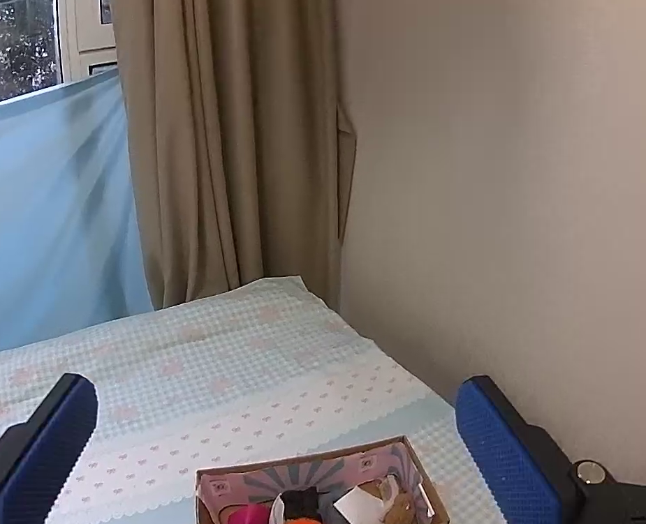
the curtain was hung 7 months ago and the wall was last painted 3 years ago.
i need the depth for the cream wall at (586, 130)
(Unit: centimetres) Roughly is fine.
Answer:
56 cm
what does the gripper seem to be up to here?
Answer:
it seems to be picking up or putting away small items in an open box.
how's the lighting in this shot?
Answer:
soft and a bit dim
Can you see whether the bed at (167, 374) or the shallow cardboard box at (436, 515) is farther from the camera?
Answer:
The bed
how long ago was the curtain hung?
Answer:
the curtain was hung 7 months ago.
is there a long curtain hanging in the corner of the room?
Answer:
yes, there is
